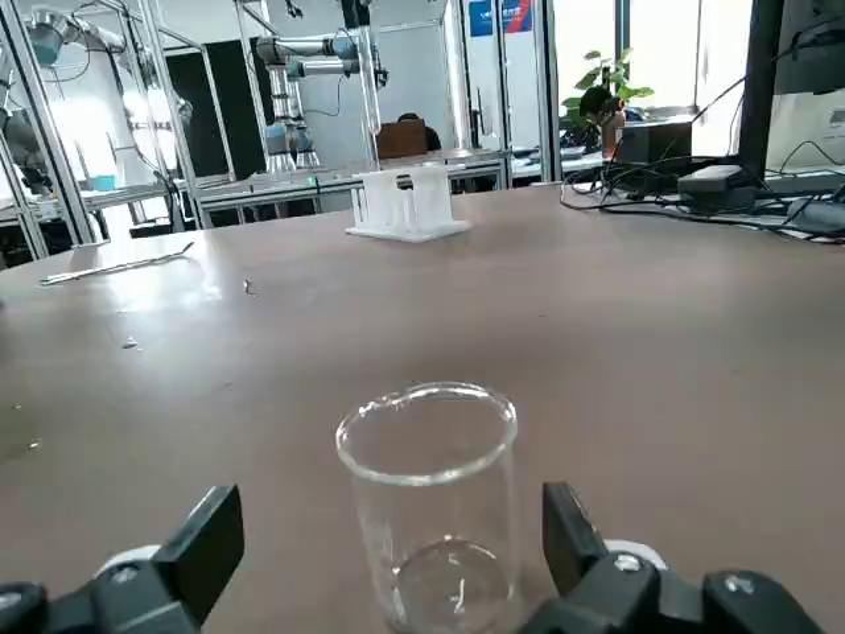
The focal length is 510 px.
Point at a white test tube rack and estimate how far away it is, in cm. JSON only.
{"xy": [415, 214], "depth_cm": 72.3}
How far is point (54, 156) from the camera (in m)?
1.19
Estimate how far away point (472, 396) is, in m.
0.28
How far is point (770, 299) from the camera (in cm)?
36.8
